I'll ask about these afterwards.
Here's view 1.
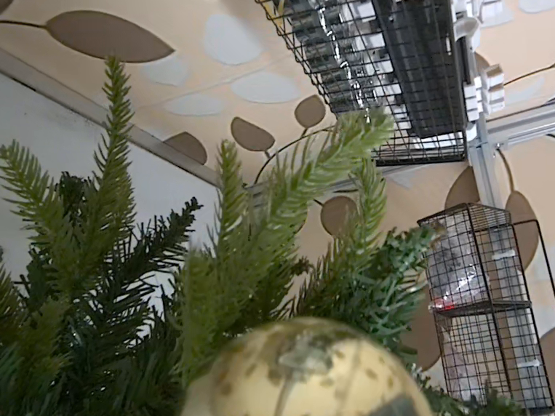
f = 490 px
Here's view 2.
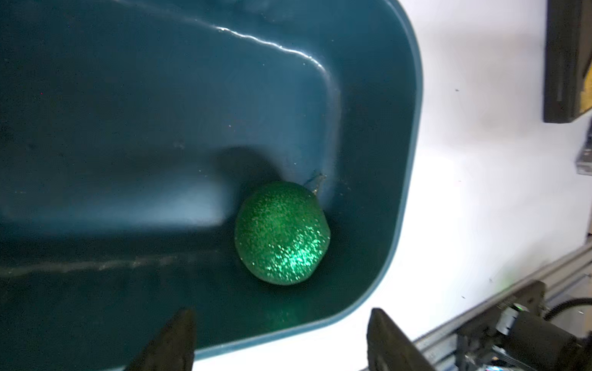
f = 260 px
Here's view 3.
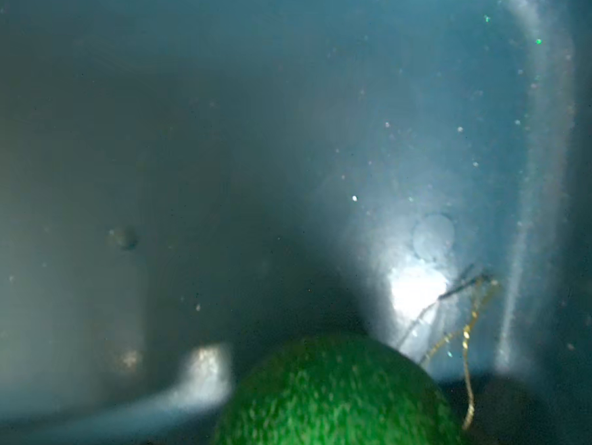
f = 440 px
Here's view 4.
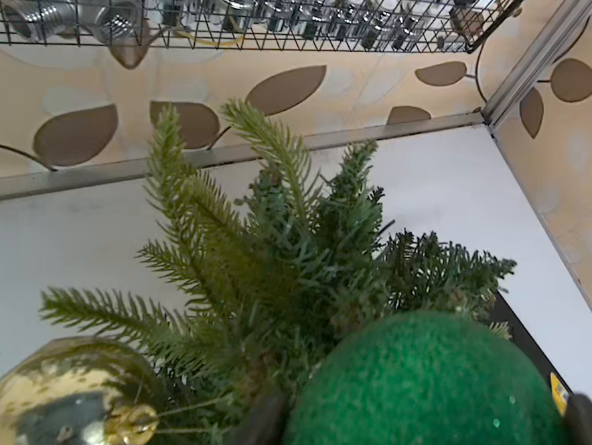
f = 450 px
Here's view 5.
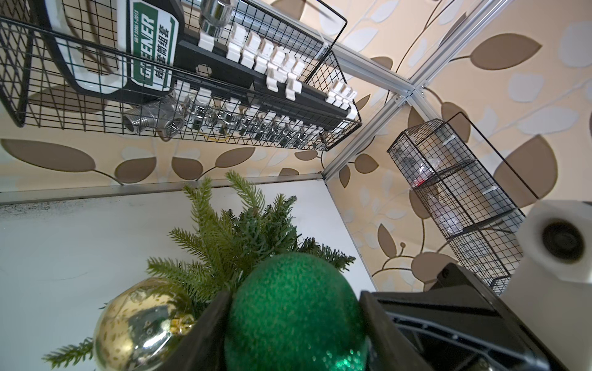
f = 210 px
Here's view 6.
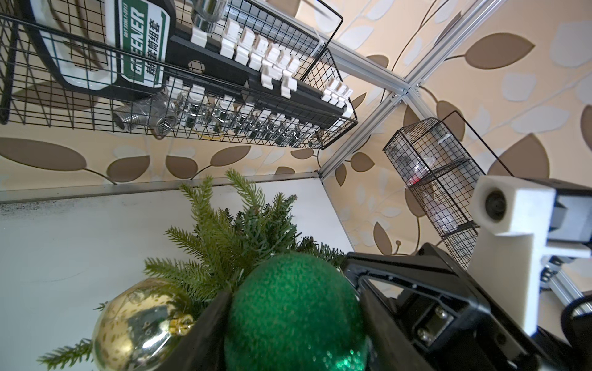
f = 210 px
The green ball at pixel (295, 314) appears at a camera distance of 6.9 cm.
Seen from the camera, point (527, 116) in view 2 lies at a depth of 32.3 cm.
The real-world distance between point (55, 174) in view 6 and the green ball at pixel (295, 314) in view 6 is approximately 56.6 cm.
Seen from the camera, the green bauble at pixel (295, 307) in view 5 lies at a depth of 7.0 cm.
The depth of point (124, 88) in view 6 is 19.4 cm.
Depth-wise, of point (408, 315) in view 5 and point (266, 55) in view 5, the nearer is point (408, 315) in view 5.
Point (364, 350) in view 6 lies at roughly 7.4 cm from the camera.
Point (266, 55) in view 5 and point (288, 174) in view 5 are 57.1 cm apart.
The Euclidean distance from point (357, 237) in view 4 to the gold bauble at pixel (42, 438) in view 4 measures 11.4 cm.
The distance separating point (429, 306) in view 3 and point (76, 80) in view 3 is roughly 10.1 cm.
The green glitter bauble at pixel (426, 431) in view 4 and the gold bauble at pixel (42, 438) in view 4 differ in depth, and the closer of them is the green glitter bauble.
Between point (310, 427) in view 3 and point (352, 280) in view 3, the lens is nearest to point (310, 427) in view 3.
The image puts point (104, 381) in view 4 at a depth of 18.0 cm.
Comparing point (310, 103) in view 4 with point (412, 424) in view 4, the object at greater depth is point (310, 103) in view 4.
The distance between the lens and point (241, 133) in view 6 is 28.3 cm.
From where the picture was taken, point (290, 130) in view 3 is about 10.6 cm away.
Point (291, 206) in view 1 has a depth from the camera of 16.0 cm.
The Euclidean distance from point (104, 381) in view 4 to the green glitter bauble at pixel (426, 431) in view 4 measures 13.7 cm.
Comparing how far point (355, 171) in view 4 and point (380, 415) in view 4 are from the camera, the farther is point (355, 171) in view 4.
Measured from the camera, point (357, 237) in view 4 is 19.0 cm away.
